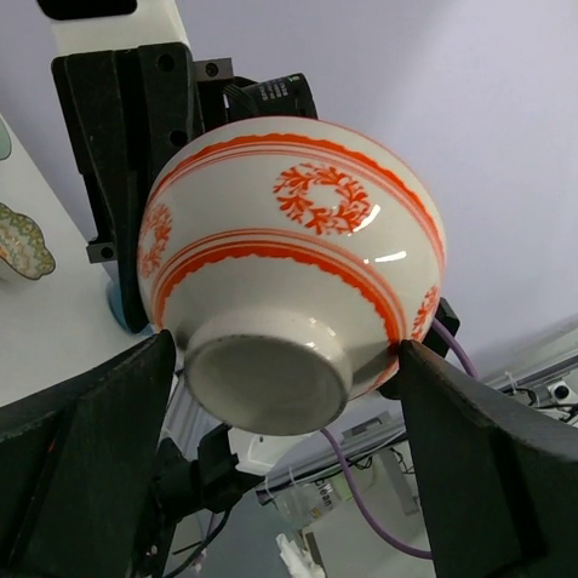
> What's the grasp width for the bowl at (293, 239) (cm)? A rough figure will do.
9 centimetres.
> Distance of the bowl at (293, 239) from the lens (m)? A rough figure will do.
0.12 metres.
